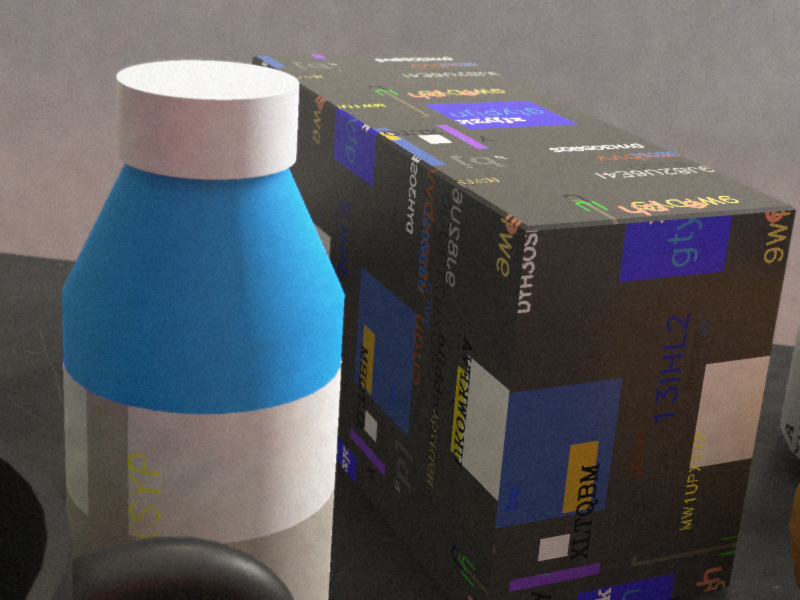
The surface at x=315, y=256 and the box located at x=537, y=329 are 0.06 m apart.
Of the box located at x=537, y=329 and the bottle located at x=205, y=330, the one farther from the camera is the box.
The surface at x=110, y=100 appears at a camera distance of 0.65 m.
